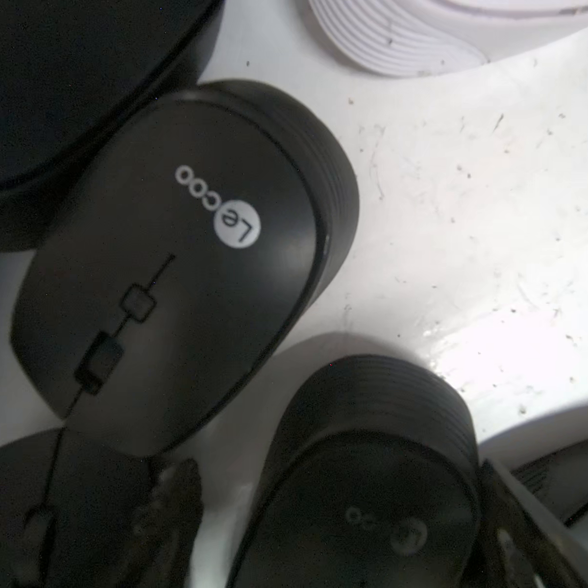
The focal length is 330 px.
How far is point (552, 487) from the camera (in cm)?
9.6
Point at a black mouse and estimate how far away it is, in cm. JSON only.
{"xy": [190, 252], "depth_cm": 7.0}
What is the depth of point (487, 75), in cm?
10.2
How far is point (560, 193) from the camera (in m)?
0.106
